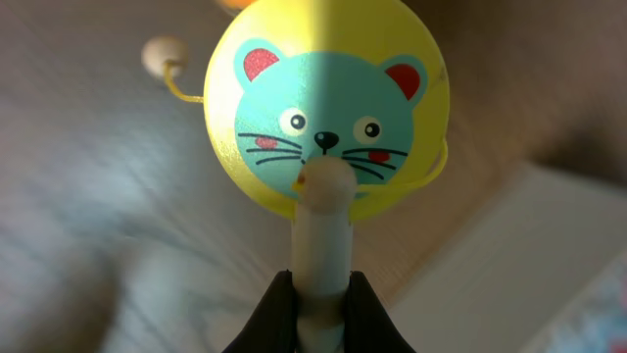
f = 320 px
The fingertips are 12.6 centimetres off the work surface.
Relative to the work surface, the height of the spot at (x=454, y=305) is 3.8 centimetres.
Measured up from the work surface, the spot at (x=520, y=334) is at 8.4 centimetres.
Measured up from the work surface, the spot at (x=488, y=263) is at 3.3 centimetres.
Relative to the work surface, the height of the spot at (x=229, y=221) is 0.0 centimetres.
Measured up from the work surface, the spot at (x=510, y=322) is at 7.5 centimetres.
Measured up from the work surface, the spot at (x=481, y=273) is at 3.5 centimetres.
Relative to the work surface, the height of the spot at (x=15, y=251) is 0.0 centimetres.
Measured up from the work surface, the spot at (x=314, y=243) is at 13.6 centimetres.
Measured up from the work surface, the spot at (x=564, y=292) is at 8.3 centimetres.
